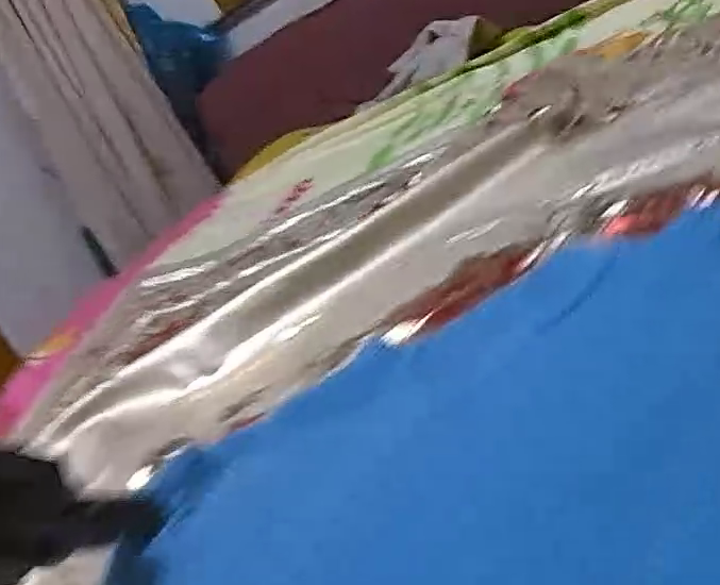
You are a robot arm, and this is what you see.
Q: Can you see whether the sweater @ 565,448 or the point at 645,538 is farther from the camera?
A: the sweater @ 565,448
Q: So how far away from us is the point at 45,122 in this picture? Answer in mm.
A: 2393mm
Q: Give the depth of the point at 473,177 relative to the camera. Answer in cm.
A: 63.4cm
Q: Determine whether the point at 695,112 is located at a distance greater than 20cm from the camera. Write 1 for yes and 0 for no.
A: 1
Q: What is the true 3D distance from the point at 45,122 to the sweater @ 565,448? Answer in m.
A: 2.493m
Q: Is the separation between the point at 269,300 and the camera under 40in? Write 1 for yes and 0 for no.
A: 1
